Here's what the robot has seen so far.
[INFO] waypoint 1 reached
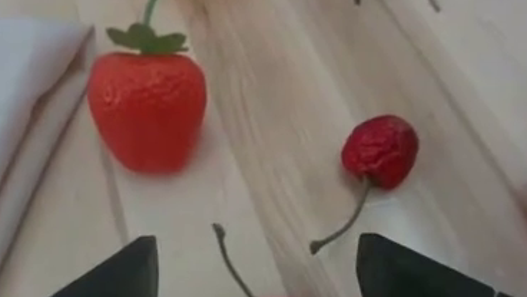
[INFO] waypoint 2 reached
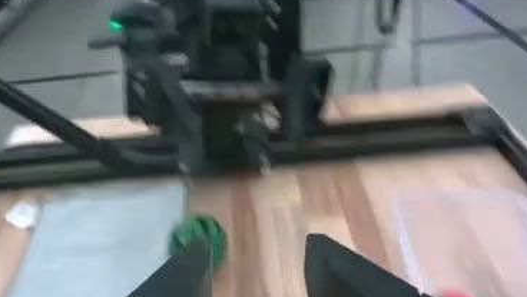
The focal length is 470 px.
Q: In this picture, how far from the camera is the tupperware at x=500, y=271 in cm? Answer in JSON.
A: {"estimate_cm": 45.4}
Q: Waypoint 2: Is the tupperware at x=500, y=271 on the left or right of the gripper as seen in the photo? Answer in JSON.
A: {"estimate": "right"}
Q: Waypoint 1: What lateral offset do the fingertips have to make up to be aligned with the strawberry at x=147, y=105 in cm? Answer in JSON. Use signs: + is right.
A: {"right_cm": -3.1}
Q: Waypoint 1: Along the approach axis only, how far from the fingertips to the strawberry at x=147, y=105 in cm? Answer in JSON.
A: {"estimate_cm": 4.4}
